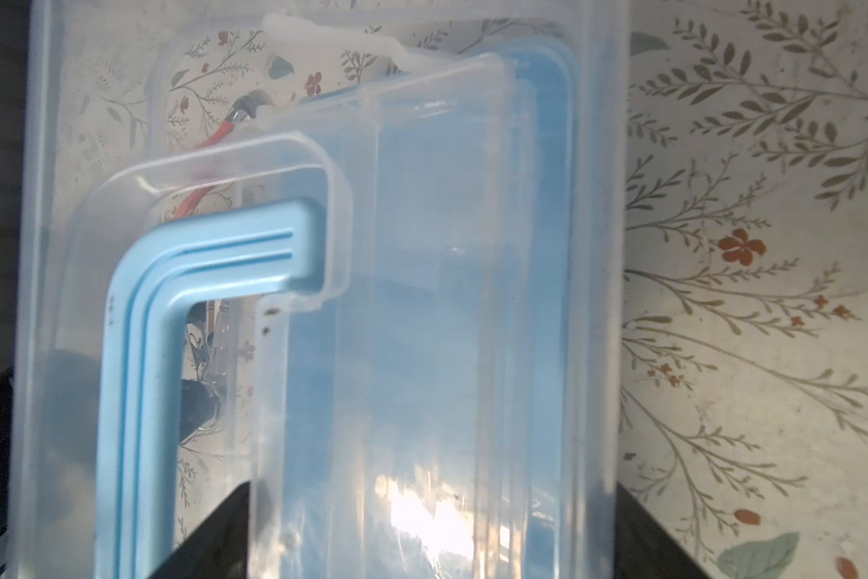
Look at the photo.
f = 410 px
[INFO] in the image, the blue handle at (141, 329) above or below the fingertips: above
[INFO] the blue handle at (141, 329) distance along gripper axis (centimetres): 1.0
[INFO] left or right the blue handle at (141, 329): left
